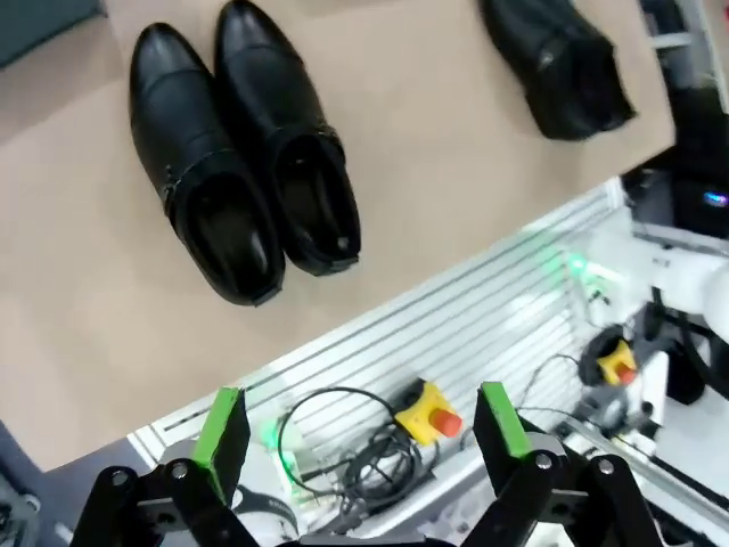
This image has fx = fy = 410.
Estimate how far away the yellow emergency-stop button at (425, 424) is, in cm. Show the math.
Real size ≈ 8.0 cm
Endpoints: (412, 438), (447, 401)
Apparent size = √((447 − 412)² + (438 − 401)²) = 51 px
Depth = focal length × real size / apparent size = 410 × 8.0 / 51 = 64.3 cm
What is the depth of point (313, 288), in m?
0.434
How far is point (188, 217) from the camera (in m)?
0.289
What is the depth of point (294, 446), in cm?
61.8
